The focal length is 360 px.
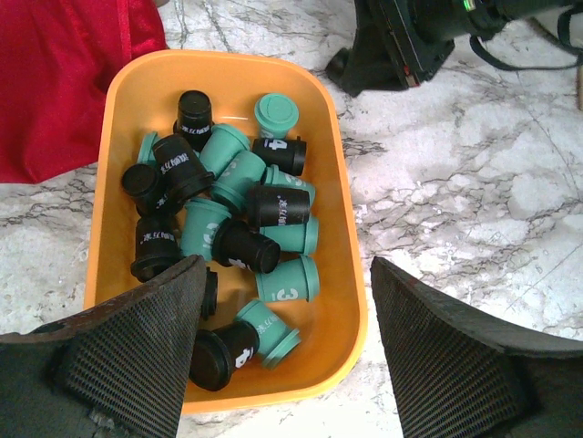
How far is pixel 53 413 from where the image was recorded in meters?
0.060

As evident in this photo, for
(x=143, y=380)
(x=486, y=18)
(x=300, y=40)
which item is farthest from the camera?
(x=300, y=40)

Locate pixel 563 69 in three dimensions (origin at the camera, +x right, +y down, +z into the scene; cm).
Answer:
(35.7, -19.7, 46.3)

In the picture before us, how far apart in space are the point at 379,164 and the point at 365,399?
0.679ft

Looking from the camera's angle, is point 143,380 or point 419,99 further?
point 419,99

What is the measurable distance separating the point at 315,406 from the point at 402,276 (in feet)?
0.611

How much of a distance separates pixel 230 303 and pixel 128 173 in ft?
0.386

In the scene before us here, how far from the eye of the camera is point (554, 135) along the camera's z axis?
41.5cm

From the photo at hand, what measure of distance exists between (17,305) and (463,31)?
0.356 metres

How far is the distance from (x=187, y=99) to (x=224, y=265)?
13.1cm

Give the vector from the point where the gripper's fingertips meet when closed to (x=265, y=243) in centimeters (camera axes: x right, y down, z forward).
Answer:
(-1.1, -0.2, 9.8)

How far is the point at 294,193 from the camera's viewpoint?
254 mm

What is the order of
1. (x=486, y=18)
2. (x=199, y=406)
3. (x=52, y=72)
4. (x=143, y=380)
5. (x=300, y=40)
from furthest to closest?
(x=300, y=40) > (x=52, y=72) > (x=486, y=18) > (x=199, y=406) > (x=143, y=380)

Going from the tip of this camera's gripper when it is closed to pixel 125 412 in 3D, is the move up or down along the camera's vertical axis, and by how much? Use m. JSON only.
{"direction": "down", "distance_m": 0.026}

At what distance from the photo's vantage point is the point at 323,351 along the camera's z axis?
9.37 inches

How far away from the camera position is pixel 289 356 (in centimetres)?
25.3

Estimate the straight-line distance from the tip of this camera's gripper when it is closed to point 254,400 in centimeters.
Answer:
9.1

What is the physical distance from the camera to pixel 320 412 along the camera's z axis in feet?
0.845

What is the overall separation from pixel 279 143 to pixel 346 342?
0.162 metres

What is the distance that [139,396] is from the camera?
0.285 feet

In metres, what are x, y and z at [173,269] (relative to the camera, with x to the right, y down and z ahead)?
(-0.041, 0.017, 0.124)

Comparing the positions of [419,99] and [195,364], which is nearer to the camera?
[195,364]

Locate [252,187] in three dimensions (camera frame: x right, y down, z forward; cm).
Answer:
(-2.7, -2.3, 25.1)

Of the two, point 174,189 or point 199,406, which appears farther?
point 174,189

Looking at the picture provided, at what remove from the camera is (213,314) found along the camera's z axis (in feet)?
0.816

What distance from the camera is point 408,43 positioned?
0.255 metres

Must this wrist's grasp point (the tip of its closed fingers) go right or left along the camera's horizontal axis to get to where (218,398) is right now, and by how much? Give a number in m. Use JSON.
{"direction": "left", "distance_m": 0.034}
